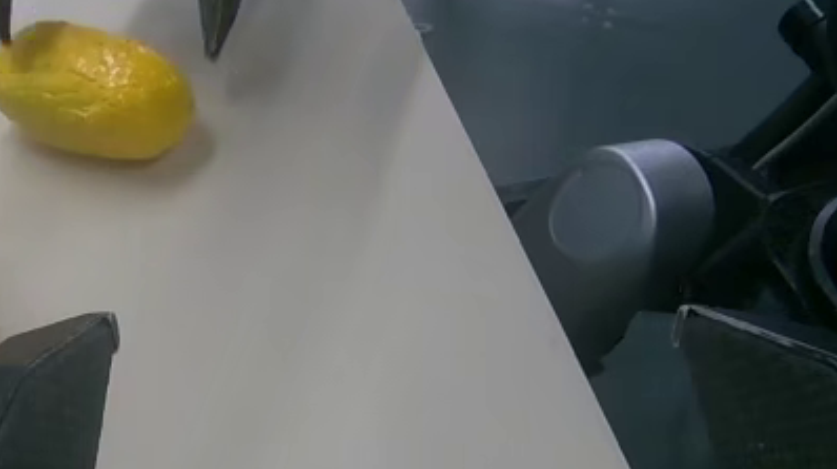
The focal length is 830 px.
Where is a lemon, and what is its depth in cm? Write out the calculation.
Position in the image: (87, 91)
Edge pixels: (76, 153), (105, 35)
Apparent size = √((105 - 76)² + (153 - 35)²) = 122 px
True size ≈ 4.4 cm
Distance from the camera = focal length · true size / apparent size = 830 · 4.4 / 122 = 29.9 cm
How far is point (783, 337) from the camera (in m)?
0.084
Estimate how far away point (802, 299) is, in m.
0.357
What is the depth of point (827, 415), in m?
0.075
